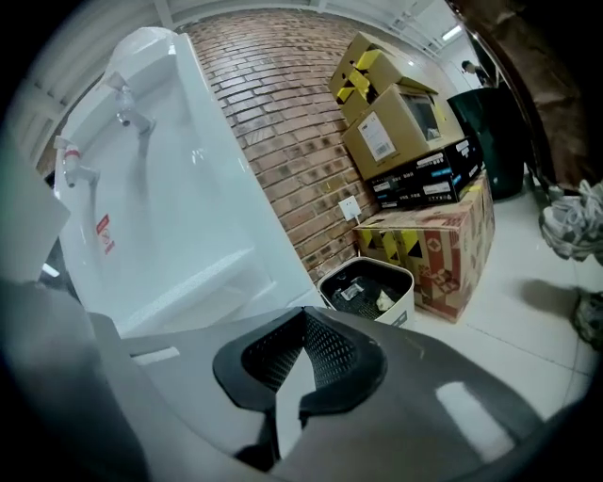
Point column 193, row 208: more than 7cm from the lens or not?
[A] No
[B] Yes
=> [B] Yes
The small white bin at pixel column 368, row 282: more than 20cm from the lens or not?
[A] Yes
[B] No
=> [A] Yes
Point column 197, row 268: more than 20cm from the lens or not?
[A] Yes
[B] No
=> [B] No
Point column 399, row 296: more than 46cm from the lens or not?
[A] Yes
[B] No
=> [B] No
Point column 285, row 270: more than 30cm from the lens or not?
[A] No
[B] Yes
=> [A] No
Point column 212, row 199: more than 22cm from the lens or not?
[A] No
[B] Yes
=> [A] No
